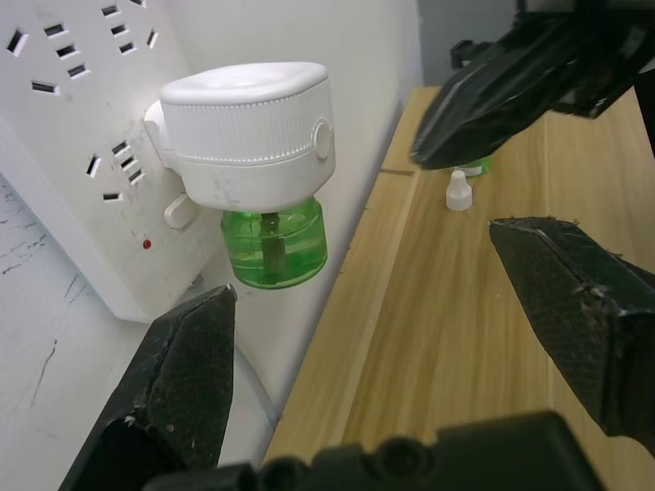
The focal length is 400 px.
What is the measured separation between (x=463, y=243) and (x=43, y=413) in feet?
0.992

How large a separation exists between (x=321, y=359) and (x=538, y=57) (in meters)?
0.235

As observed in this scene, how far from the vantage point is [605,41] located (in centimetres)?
13.3

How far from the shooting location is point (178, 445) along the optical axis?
0.226 ft

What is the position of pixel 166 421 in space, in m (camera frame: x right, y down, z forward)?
(-0.027, 0.029, 0.068)

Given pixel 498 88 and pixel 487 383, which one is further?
pixel 487 383

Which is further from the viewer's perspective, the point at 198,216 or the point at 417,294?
the point at 417,294

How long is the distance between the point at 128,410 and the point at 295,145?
86 mm

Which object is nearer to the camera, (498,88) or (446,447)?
(446,447)

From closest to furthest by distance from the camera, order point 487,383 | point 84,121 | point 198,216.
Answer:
1. point 84,121
2. point 198,216
3. point 487,383

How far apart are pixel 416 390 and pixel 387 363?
27 mm

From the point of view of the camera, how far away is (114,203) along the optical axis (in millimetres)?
135

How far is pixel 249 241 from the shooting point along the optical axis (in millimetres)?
149

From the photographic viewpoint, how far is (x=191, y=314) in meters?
0.087

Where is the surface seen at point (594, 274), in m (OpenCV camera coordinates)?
(0.047, 0.005, 0.070)

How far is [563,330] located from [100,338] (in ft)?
0.533

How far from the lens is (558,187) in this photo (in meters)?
0.365

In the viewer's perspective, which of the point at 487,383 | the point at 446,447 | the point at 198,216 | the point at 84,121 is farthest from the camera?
the point at 487,383

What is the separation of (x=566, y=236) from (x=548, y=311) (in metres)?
0.016

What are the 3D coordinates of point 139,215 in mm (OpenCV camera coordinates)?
(-68, -12, 145)

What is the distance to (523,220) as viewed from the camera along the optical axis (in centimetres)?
9.9

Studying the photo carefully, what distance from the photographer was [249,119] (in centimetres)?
11.6

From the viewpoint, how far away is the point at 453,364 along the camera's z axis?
0.895 ft
